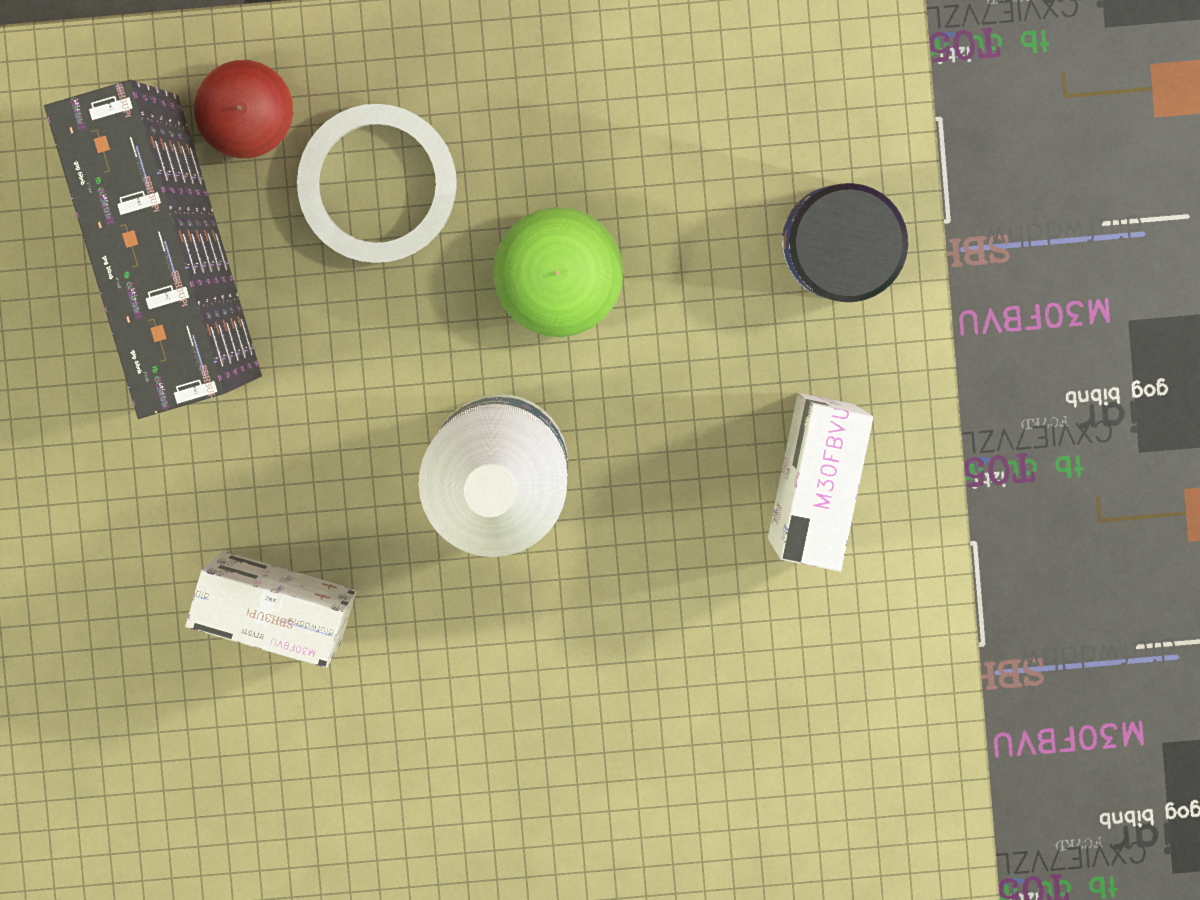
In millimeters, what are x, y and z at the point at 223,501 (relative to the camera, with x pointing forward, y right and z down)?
(2831, -243, 33)

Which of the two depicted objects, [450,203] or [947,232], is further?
[947,232]

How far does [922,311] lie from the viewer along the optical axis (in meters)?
2.827

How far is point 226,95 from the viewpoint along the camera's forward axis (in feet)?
9.059

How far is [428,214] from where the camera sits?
279.8 cm

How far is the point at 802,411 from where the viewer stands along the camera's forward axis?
273.4 centimetres

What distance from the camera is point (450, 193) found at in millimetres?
2797

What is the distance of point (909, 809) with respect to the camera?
9.327ft

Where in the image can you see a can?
[845,242]

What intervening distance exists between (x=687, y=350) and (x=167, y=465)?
13.55 inches

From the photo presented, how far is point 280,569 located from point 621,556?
0.723 feet

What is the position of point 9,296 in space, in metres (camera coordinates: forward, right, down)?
(2.824, -0.381, -0.099)

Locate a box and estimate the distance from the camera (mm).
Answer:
(271, 608), 2672 mm

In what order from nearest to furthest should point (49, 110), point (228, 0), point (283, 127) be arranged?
point (49, 110), point (283, 127), point (228, 0)

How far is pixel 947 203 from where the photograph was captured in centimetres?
355.1

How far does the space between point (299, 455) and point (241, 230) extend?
0.150 m

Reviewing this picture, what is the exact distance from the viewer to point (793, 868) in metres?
2.845

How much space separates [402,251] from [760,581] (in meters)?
0.315

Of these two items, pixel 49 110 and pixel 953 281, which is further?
pixel 953 281
